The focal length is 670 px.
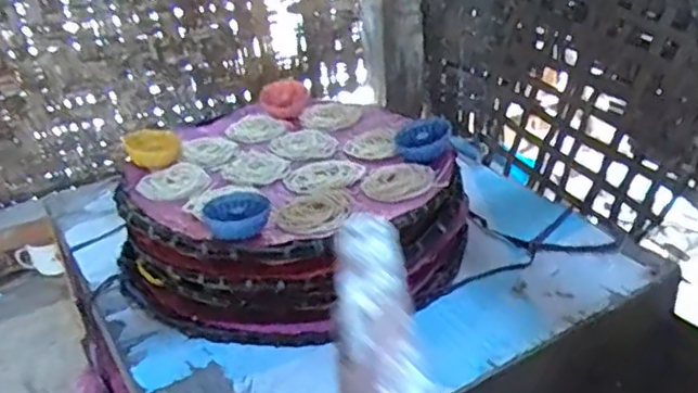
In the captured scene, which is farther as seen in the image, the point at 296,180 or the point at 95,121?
the point at 95,121

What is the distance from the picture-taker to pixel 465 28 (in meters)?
1.175

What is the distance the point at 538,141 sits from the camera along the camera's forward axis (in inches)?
40.95

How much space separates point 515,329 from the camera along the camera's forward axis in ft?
2.030

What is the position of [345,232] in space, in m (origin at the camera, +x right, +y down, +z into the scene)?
(-0.002, 0.015, 0.275)

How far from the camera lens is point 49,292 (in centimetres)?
106.8

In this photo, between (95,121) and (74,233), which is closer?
(74,233)

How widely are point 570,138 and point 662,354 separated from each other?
35.0 centimetres

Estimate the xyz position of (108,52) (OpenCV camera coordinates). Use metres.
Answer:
(-0.396, -0.237, 1.098)

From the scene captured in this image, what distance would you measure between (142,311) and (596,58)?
671 millimetres

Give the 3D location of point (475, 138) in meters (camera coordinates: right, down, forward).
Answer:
(0.226, -0.104, 1.192)

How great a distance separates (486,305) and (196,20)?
744 mm

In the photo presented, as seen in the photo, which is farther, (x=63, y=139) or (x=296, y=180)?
(x=63, y=139)

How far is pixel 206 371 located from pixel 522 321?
0.295m

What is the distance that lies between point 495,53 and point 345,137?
0.437m

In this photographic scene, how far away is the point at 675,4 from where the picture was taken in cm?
77.4

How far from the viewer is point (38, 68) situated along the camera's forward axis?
1.088 m

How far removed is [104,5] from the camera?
1068 mm

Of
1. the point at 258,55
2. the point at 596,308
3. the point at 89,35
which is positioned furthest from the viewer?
the point at 258,55

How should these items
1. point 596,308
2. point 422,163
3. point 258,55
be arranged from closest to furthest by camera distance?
point 596,308 → point 422,163 → point 258,55

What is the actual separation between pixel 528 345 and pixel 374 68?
80.3 cm

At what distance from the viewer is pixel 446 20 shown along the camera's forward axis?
1.199 m

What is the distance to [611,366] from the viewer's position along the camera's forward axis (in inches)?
26.78
